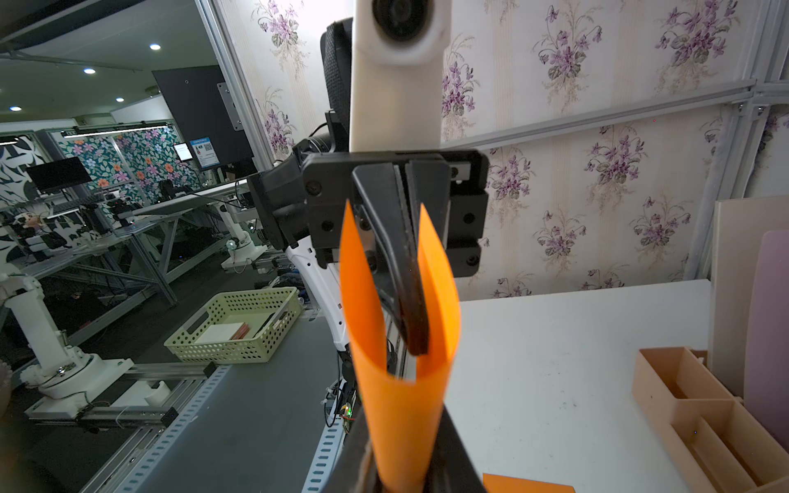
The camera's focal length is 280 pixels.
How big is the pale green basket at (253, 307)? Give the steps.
Physical size ~ 31.9 cm
Edges: (174, 332), (293, 322)
Apparent size = sqrt((293 - 174)**2 + (332 - 322)**2) = 119 px
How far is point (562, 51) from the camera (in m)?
0.560
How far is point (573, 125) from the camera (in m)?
0.589
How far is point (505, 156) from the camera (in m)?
0.656
